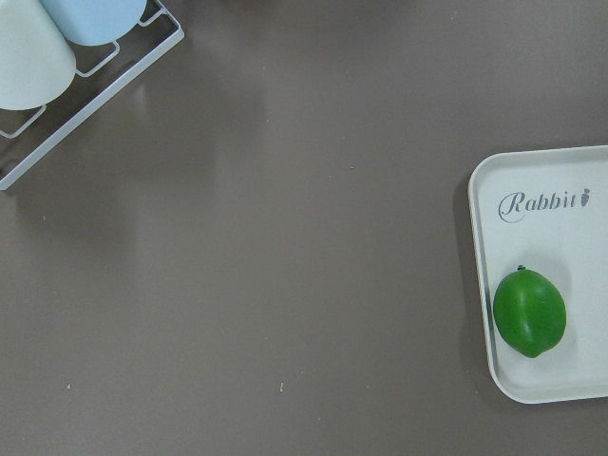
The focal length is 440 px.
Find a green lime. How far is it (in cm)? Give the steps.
Location: (529, 313)
Opposite edges: (501, 334), (557, 289)
Size in the image = sqrt((557 - 501)^2 + (334 - 289)^2) = 72 px
Real size: about 5.8 cm
Distance = focal length * real size / size in the image = 440 * 5.8 / 72 = 35.4 cm
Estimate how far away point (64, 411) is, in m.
0.387
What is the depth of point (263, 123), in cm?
41.5
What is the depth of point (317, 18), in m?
0.426
